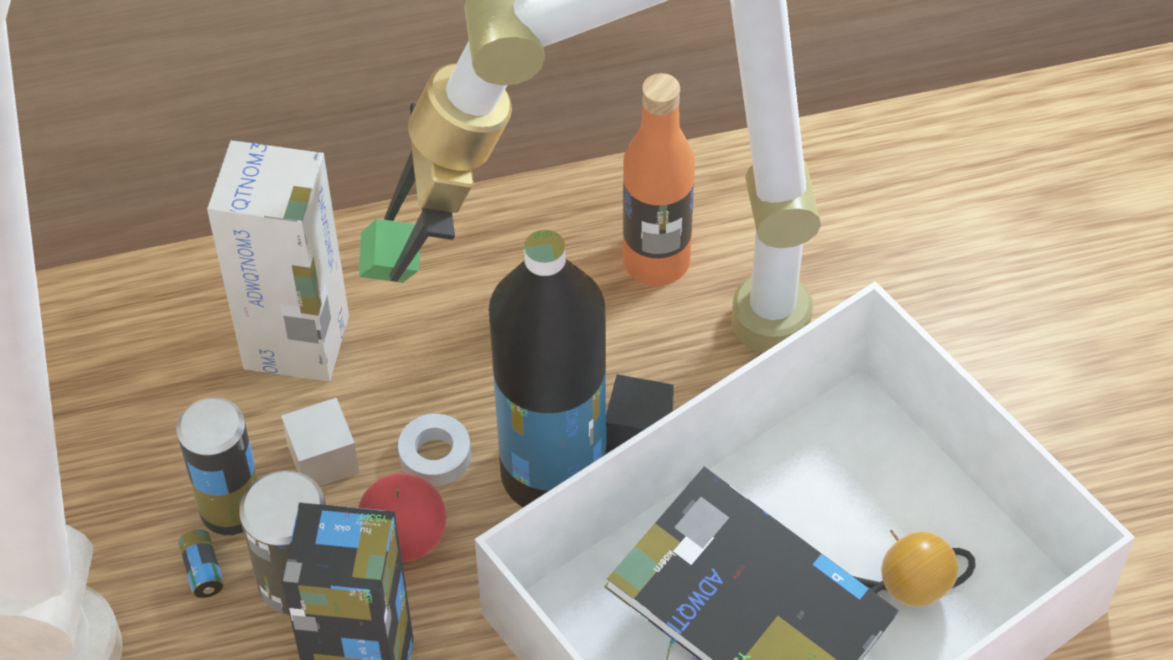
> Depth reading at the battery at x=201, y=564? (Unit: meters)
1.90
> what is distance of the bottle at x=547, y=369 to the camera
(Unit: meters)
1.78
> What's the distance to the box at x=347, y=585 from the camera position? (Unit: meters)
1.69
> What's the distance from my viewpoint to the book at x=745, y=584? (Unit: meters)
1.82
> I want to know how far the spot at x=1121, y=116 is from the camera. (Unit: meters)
2.20
